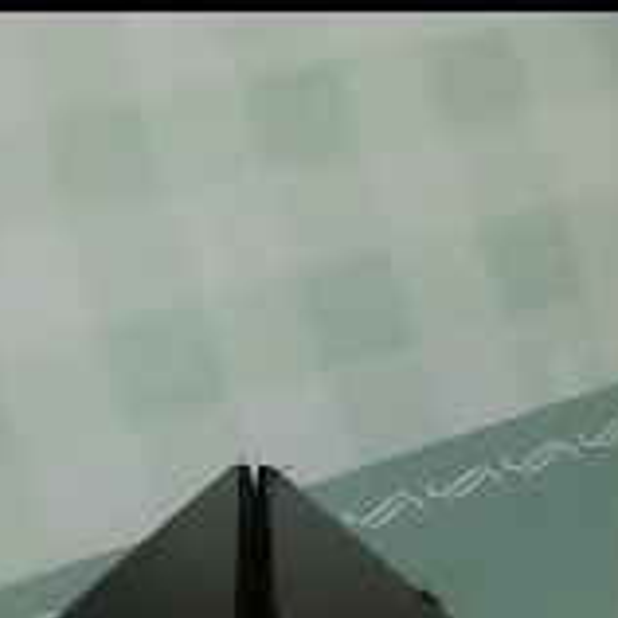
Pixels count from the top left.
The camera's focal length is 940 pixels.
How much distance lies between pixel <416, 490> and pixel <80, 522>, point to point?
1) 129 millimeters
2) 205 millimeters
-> 1
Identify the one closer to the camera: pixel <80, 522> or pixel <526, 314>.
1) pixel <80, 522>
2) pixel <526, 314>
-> 1
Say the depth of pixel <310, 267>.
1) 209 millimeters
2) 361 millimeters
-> 2
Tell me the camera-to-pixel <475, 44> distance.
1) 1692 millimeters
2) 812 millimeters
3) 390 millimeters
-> 3
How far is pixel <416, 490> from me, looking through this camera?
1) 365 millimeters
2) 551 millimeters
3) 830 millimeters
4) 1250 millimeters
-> 1
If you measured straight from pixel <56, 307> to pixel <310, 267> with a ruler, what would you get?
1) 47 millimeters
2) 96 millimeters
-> 2
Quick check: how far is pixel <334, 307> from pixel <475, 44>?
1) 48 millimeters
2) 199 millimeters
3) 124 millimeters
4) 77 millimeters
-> 3
